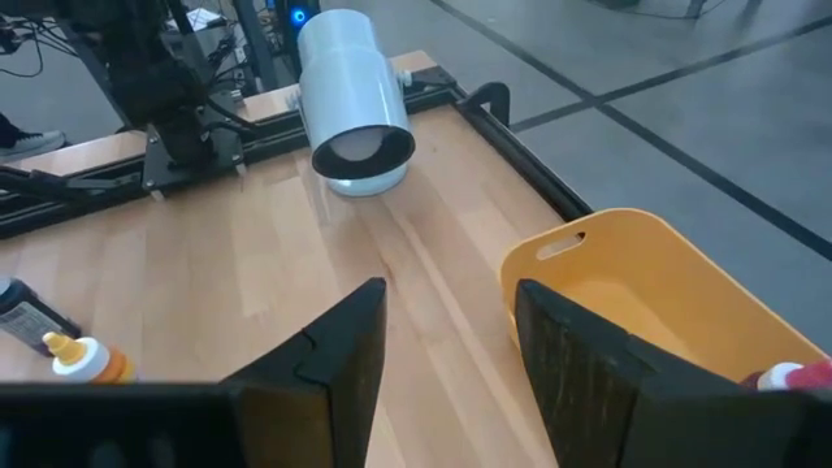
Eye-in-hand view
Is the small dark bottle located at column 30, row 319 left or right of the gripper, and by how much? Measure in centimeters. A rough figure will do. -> Should be 34 cm left.
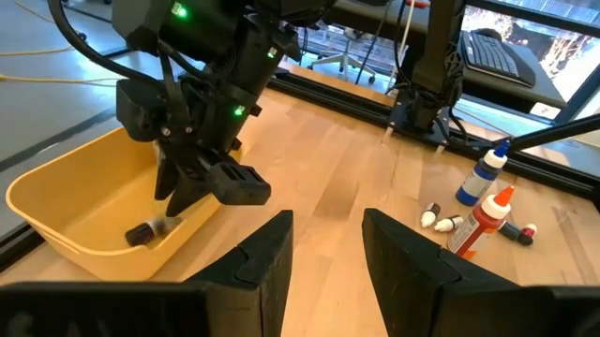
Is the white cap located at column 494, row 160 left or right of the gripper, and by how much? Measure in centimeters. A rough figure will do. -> Should be 27 cm right.
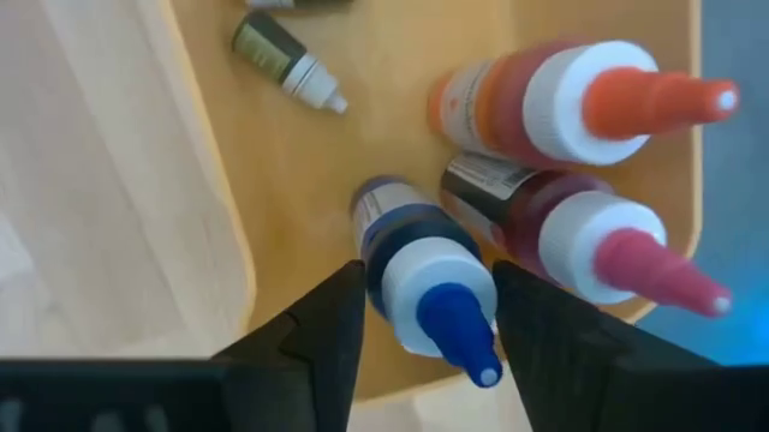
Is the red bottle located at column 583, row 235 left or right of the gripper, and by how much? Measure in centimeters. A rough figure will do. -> Should be 4 cm right.
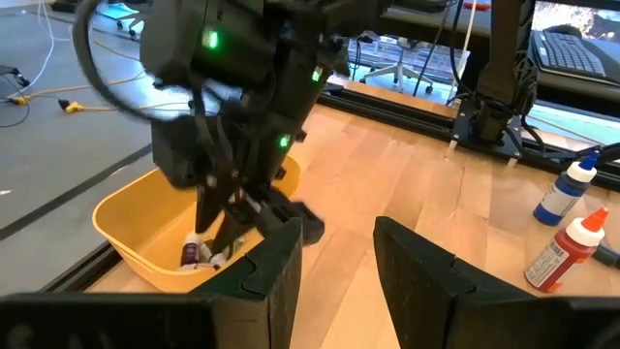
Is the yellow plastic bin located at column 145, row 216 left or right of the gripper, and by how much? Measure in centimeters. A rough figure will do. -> Should be 20 cm left.
